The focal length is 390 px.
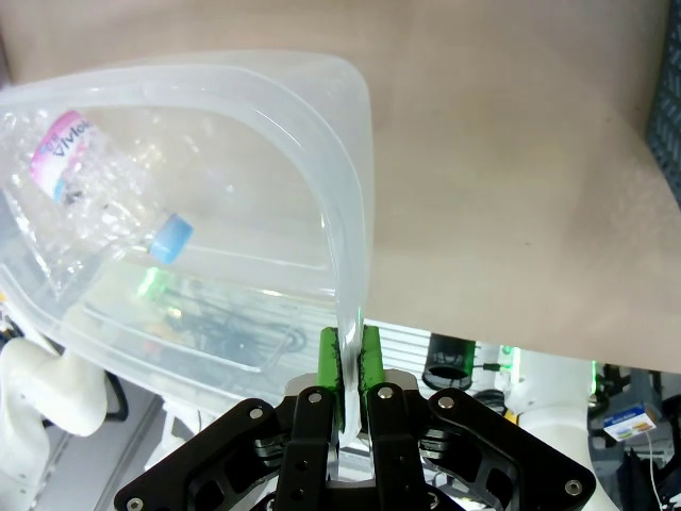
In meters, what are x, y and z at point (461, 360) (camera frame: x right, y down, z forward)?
(0.186, 0.150, 0.565)

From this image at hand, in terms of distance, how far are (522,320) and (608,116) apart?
0.226m

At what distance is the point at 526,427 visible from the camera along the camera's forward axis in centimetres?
44.7

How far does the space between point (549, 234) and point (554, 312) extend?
0.328ft

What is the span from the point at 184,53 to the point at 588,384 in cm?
64.8

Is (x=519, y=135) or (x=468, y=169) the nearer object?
(x=519, y=135)

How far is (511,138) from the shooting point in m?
0.248

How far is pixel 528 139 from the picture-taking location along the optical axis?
244 millimetres

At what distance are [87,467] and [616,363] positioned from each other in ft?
11.252

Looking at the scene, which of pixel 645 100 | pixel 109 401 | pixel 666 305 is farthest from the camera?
pixel 109 401

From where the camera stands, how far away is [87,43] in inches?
10.87

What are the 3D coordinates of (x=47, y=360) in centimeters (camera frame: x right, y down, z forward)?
(-51.4, 17.0, 52.2)

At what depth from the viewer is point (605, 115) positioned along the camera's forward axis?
210mm

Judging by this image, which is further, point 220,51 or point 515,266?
point 515,266

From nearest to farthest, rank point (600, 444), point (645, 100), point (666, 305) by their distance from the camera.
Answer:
point (645, 100) < point (666, 305) < point (600, 444)

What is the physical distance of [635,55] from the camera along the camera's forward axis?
172 mm

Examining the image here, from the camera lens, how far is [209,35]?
0.832ft

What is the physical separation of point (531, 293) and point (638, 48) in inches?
9.45

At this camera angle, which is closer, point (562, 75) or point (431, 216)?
point (562, 75)

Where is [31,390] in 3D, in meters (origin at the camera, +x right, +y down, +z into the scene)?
(-0.541, 0.222, 0.492)

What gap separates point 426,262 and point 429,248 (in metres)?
0.018

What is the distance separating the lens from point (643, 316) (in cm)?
31.1

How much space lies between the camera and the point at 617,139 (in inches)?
8.55
